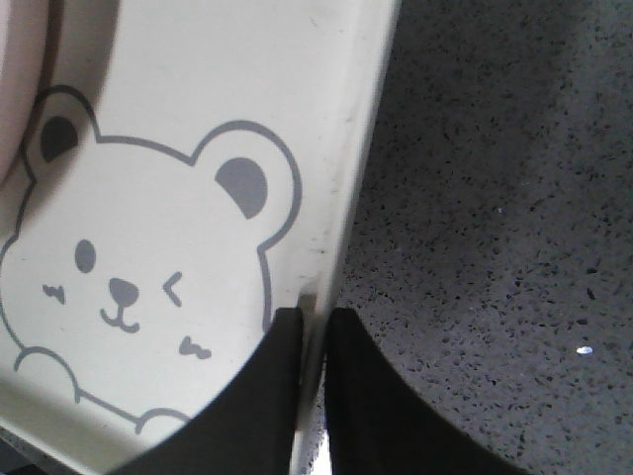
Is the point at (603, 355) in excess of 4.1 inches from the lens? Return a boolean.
True
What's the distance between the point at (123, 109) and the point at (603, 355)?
7.4 inches
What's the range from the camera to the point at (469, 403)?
7.8 inches
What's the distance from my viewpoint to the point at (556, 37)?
8.0 inches
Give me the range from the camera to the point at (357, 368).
3.4 inches
